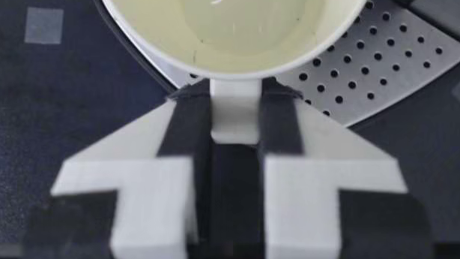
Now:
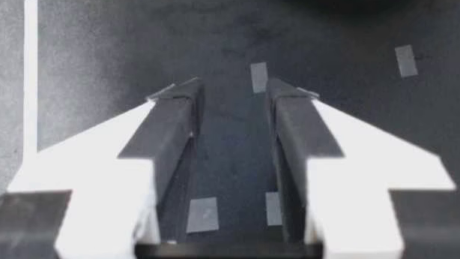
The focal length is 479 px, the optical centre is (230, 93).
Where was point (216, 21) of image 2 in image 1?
[74, 121]
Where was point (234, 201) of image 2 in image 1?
out of view
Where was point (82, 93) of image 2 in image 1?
out of view
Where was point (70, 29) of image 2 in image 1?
out of view
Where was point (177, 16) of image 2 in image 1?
[27, 102]
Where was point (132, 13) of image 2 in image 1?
out of view
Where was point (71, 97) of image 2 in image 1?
out of view
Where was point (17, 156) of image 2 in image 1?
out of view
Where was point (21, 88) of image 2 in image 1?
out of view
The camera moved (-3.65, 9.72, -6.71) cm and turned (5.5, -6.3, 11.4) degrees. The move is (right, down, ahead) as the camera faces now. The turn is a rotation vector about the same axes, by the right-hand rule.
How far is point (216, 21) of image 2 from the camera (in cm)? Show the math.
In image 1: (74, 121)
Lens distortion: small
With the camera's turn undone = (74, 121) rotated by (-5.5, 6.3, -11.4) degrees = (141, 191)
Parallax in y = 191 − 21 = 170 px
Pixels from centre = 191 − 93 = 98 px
Depth = (focal length × move down − pixels from centre × move ahead) ÷ parallax = (479 × 9.72 − 98 × (-6.71)) ÷ 170 = (4655.88 − (-657.58)) ÷ 170 = 5313.46 ÷ 170 = 31.3 cm
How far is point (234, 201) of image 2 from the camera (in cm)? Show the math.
In image 1: out of view, so can't triangulate
Estimated depth ≈ 28.7 cm
